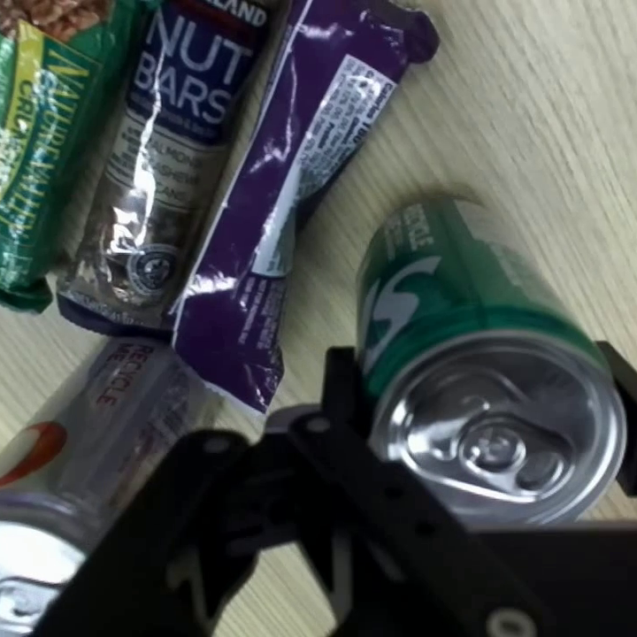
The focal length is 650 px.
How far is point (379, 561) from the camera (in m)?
0.088
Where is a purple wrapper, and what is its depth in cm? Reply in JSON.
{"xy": [264, 194], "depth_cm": 19.8}
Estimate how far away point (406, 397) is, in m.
0.133
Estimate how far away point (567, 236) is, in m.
0.228
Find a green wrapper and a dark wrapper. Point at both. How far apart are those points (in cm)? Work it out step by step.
Green wrapper: at (20, 159), depth ≈ 19.7 cm
Dark wrapper: at (159, 169), depth ≈ 20.3 cm
Gap in the image plane ≈ 4.0 cm
Depth gap = 20.3 − 19.7 = 0.6 cm
Distance = √(gap in the image plane² + depth gap²) = √(4.0² + 0.6²) = 4.0 cm
